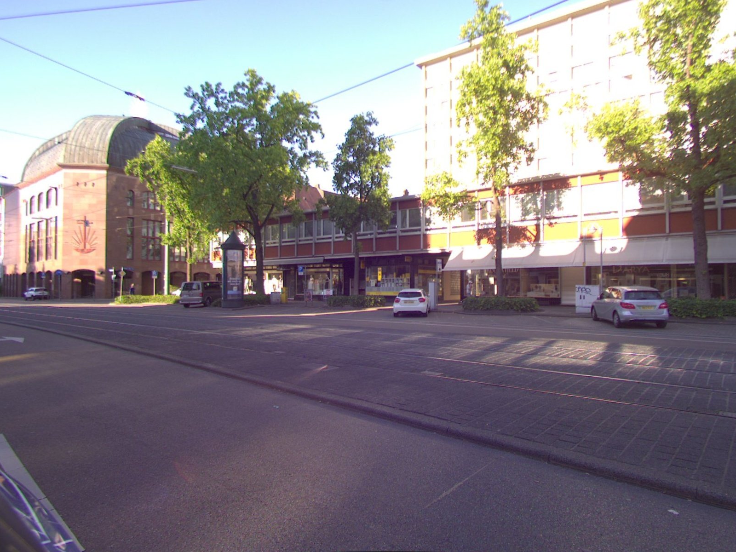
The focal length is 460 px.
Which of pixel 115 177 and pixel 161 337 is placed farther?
pixel 115 177

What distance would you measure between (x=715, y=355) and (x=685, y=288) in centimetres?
1977

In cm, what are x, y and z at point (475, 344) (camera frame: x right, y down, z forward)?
(253, 155, 1061)

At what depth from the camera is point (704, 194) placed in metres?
19.2

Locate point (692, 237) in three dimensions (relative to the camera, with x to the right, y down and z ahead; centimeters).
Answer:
(1679, -192, 2297)

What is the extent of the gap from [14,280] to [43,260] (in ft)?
52.0

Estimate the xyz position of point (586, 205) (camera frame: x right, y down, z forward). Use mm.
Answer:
(12921, -4029, 26488)

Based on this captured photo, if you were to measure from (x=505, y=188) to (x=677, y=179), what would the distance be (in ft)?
34.6

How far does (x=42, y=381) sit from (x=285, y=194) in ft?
104

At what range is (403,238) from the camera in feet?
114

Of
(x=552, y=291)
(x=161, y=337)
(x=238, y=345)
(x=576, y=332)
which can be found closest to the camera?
(x=238, y=345)

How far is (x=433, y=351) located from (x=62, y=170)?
64.1 metres

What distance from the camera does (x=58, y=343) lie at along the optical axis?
40.0 ft

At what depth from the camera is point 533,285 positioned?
31.2 meters

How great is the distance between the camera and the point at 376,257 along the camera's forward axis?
120 ft

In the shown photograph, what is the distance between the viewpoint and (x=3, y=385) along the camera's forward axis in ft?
23.2

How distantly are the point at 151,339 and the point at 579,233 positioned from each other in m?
23.4

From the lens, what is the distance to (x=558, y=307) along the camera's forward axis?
29.2 metres

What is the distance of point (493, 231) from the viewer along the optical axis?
3023cm

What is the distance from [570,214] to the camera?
2703 centimetres

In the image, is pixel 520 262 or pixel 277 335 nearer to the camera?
pixel 277 335

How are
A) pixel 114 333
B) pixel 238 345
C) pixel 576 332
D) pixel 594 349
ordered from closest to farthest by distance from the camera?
pixel 594 349, pixel 238 345, pixel 114 333, pixel 576 332

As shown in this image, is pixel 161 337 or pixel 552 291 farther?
pixel 552 291
